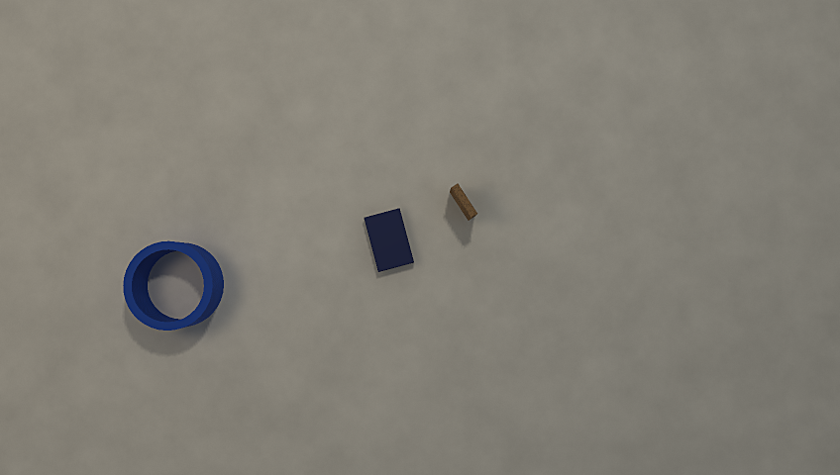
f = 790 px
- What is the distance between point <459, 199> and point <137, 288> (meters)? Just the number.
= 0.356
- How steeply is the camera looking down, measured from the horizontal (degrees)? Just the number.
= 88
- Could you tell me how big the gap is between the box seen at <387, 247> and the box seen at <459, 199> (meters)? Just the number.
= 0.058
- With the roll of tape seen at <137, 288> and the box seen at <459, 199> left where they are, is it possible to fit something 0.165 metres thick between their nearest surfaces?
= yes
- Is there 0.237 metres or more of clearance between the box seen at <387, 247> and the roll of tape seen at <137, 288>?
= no
